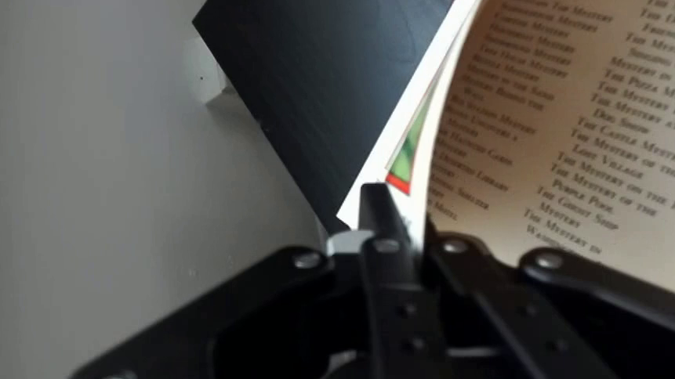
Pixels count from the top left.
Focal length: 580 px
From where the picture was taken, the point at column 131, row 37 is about 528 mm away.
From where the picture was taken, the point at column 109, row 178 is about 463 mm away.
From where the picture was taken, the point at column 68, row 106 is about 448 mm away.
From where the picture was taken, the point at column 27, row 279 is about 381 mm away.
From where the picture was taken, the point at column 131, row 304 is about 448 mm away.
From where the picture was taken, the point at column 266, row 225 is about 606 mm away.
